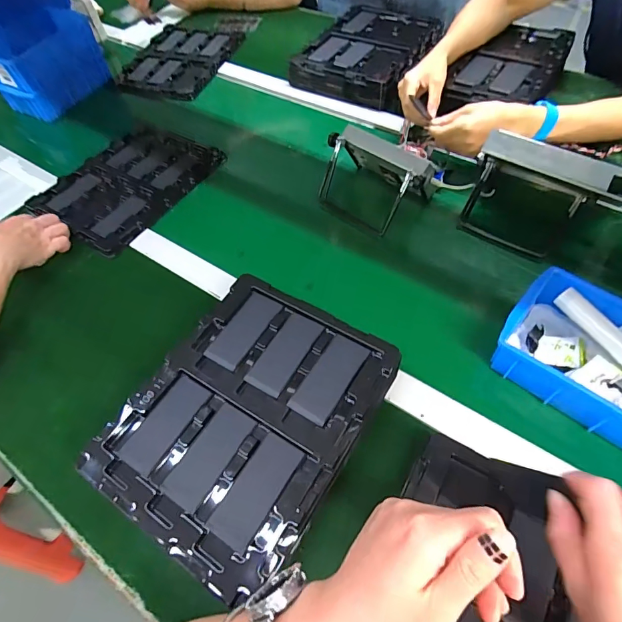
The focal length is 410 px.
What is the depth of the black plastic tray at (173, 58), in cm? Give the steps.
Edge pixels: (117, 83), (244, 35)
Physical size ≈ 31.0 cm
Size in pixels = sqrt((244 - 117)^2 + (83 - 35)^2) = 136 px
Distance from the camera = focal length * physical size / size in pixels = 410 * 31.0 / 136 = 93.5 cm
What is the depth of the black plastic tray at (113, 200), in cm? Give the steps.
Edge pixels: (25, 208), (225, 156)
Physical size ≈ 35.2 cm
Size in pixels = sqrt((225 - 25)^2 + (208 - 156)^2) = 207 px
Distance from the camera = focal length * physical size / size in pixels = 410 * 35.2 / 207 = 69.7 cm
